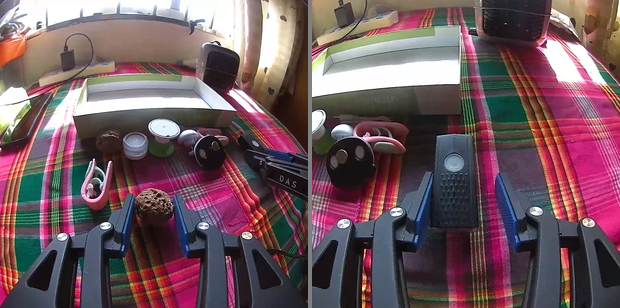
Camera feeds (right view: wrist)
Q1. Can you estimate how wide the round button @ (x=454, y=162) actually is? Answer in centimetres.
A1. 1.2 cm

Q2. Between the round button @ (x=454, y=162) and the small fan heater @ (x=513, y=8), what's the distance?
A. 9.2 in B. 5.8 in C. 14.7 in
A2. A. 9.2 in

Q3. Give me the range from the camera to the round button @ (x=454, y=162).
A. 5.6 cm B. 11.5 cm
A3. B. 11.5 cm

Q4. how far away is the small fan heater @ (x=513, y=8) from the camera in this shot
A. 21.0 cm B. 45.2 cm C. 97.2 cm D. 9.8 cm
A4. A. 21.0 cm

